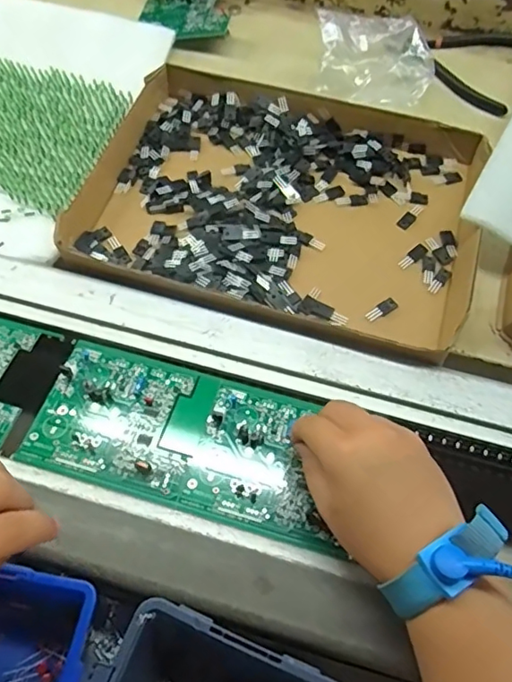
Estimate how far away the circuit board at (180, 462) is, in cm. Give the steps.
Opposite edges: (12, 457), (346, 557)
Physical size ≈ 23.0 cm
Size in the image = √((346 - 12)² + (557 - 457)²) = 349 px
Focal length ≈ 540 px
Distance = focal length · physical size / size in the image = 540 · 23.0 / 349 = 35.6 cm
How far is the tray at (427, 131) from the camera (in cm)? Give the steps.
Opposite edges: (57, 218), (469, 312)
Physical size ≈ 34.8 cm
Size in the image = √((469 - 57)² + (312 - 218)²) = 423 px
Distance = focal length · physical size / size in the image = 540 · 34.8 / 423 = 44.4 cm
